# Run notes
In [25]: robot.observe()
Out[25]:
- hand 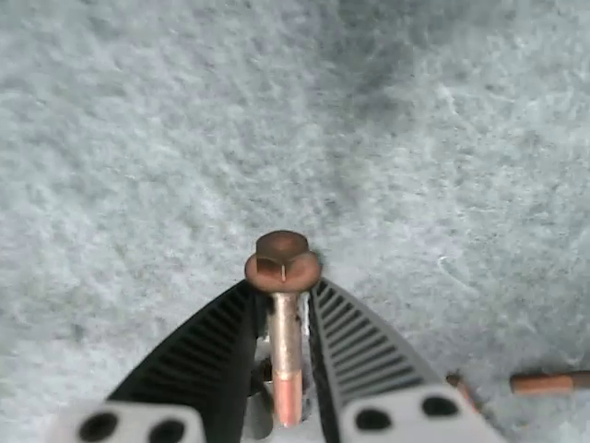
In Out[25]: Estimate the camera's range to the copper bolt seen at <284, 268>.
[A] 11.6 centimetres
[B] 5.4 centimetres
[A]
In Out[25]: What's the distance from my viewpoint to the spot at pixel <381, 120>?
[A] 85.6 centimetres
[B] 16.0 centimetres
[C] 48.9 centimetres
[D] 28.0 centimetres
[B]
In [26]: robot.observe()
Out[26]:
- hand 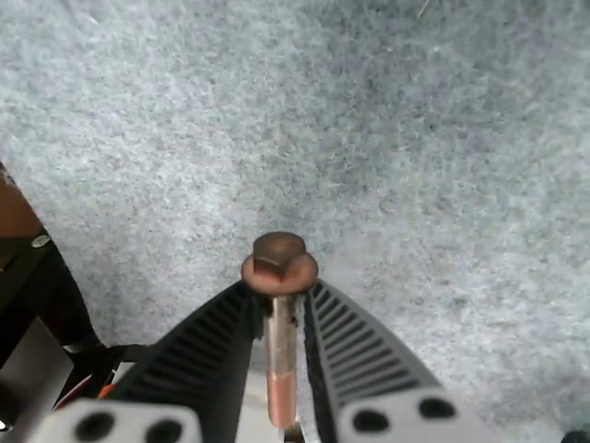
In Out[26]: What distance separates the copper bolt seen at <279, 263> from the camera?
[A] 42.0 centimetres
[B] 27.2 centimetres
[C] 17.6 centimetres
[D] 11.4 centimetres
[D]
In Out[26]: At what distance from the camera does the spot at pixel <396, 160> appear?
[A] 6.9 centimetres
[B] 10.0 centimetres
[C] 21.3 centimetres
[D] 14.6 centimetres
[D]
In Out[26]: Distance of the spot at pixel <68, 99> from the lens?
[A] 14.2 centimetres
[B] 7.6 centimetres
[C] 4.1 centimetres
[A]
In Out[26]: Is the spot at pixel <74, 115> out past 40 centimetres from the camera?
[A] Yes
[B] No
[B]
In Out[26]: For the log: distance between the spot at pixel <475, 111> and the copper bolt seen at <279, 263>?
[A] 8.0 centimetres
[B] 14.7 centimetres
[A]
